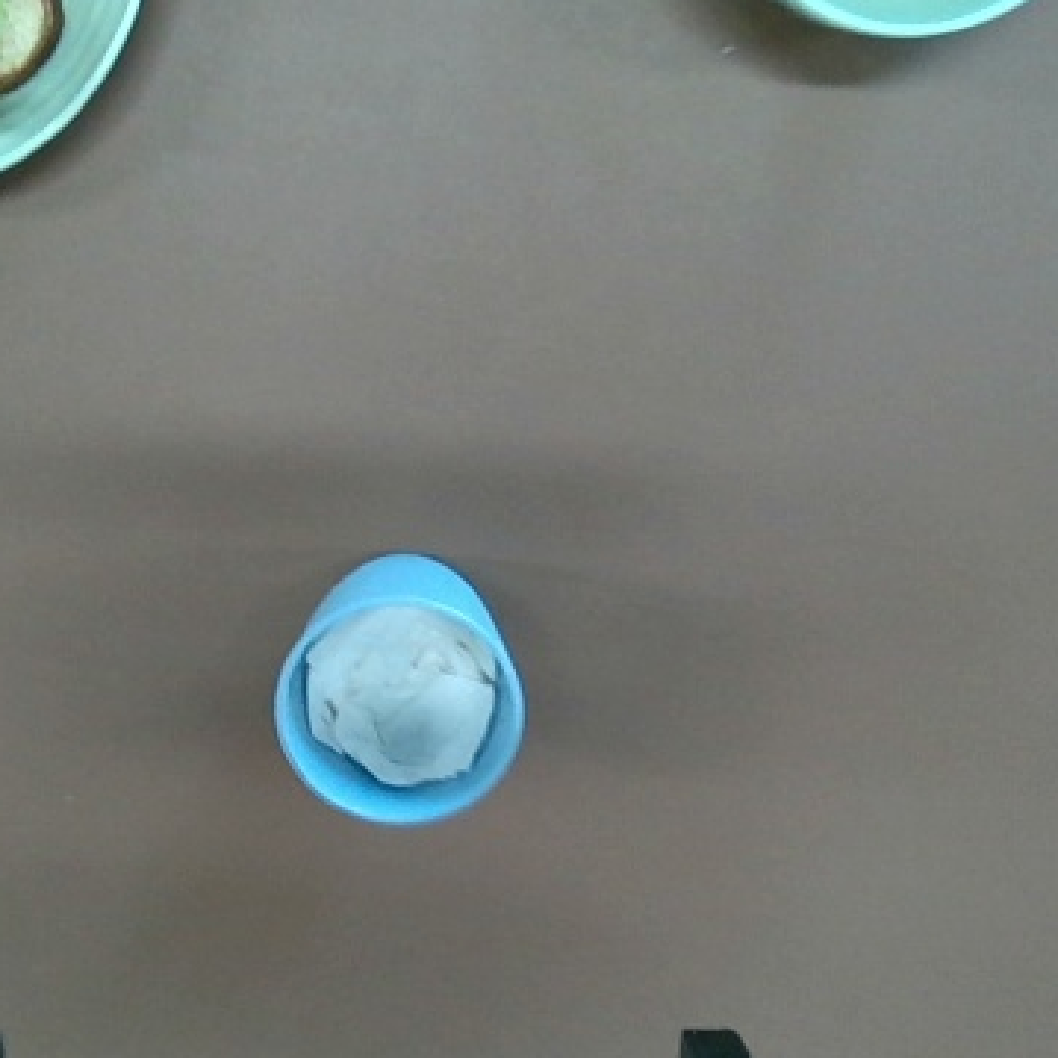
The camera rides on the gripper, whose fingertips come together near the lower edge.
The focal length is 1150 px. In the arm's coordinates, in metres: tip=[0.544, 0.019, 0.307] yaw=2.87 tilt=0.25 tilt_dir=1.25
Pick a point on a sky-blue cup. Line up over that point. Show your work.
Sky-blue cup: at (399, 579)
Where the gripper would land: (393, 589)
Offset right in the image ≈ 0.001 m
Offset up in the image ≈ -0.004 m
Image right, in the arm's axes = (cos(yaw), sin(yaw)) = (cos(2.87), sin(2.87)) = (-0.963, 0.268)
Image up, in the arm's axes = (-sin(yaw), cos(yaw)) = (-0.268, -0.963)
Move = offset right × image right + offset up × image up = 0.001 × (-0.963, 0.268) + (-0.004) × (-0.268, -0.963) = (0.000, 0.004) m
New position = tip + move = (0.544, 0.019) + (0.000, 0.004) = (0.544, 0.023) m
Distance to move = √(0.000² + 0.004²) = 0.004 m
Lined up already (within 0.02 m)? 0.004 < 0.02, so yes
